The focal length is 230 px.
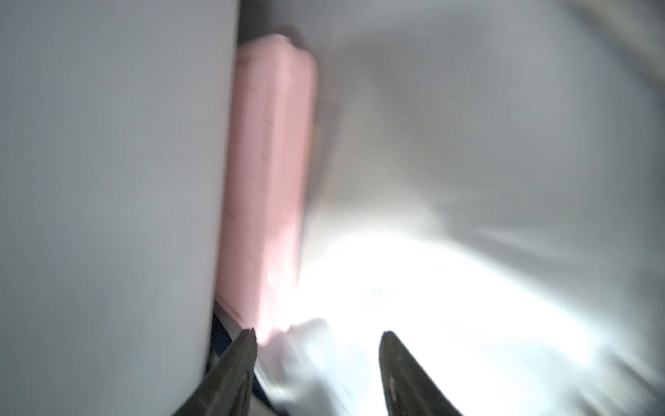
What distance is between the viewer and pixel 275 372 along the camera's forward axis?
9.37 inches

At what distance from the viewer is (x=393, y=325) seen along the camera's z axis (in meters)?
0.165

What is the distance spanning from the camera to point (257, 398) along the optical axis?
0.080m

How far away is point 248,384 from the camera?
0.066 m

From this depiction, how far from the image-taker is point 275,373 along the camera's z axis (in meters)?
0.239

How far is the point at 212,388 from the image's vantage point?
0.059m

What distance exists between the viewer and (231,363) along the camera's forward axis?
0.068m
